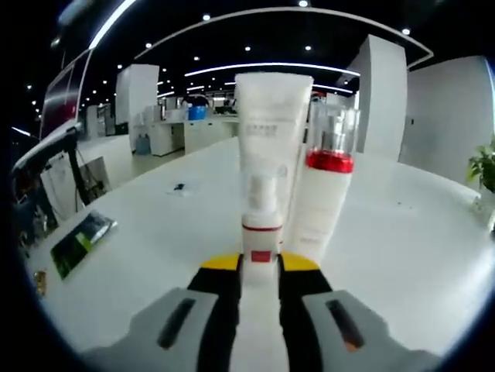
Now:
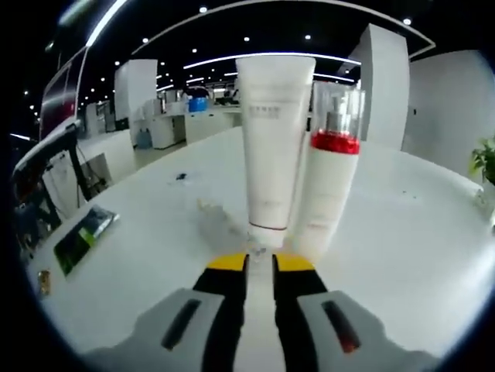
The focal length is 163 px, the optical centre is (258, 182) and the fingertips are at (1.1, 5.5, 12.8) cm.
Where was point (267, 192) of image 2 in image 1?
[262, 207]
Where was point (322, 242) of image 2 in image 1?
[316, 254]
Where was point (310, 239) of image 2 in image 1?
[303, 251]
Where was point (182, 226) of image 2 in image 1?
[178, 235]
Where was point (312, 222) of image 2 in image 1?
[304, 236]
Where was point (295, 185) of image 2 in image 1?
[289, 201]
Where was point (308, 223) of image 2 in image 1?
[301, 237]
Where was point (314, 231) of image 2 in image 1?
[306, 244]
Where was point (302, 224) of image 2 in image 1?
[295, 237]
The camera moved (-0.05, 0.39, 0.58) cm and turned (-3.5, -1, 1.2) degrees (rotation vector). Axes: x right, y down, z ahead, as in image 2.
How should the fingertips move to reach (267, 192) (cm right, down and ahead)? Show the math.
In image 1: (262, 207)
Lens distortion: small
With the camera's turn undone = (262, 207) rotated by (3.5, 1, -1.2) degrees = (265, 197)
Disparity in y = 197 - 192 = 5 px, too small to triangulate
Depth: about 13.8 cm
Right of the camera = (x - centre x) * depth / focal length = (267 - 258) * 13.8 / 163 = 0.8 cm
Down from the camera = (y - centre y) * depth / focal length = (192 - 182) * 13.8 / 163 = 0.8 cm
Offset = (right, down, depth) - fingertips = (0.8, 0.8, 13.8) - (1.1, 5.5, 12.8) = (-0.3, -4.7, 1.0) cm
Would closing now pinch that exact spot? no
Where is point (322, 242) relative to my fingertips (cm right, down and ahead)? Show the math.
In image 1: (316, 254)
Lens distortion: too large to triangulate
Depth: about 14.2 cm
Right of the camera: about 6.3 cm
Down from the camera: about 5.9 cm
Offset = (right, down, depth) - fingertips = (6.3, 5.9, 14.2) - (1.1, 5.5, 12.8) = (5.2, 0.4, 1.4) cm
Would closing now pinch that exact spot? no
